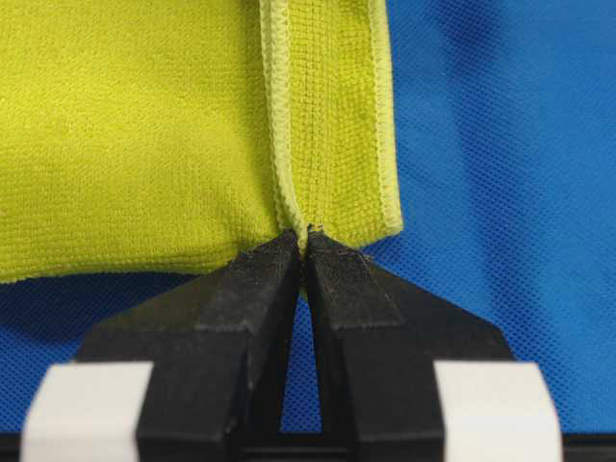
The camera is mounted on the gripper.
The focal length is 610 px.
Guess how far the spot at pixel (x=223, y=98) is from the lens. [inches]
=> It's roughly 6 in from the lens.
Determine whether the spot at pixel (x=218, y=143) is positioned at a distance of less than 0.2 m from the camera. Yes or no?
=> Yes.
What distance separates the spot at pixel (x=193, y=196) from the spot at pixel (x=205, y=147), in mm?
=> Estimated: 12 mm.
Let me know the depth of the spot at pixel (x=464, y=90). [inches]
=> 6 in, roughly.
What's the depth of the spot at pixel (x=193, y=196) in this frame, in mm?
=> Roughly 139 mm.
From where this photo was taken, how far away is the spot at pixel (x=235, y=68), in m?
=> The spot at pixel (x=235, y=68) sits about 0.15 m away.
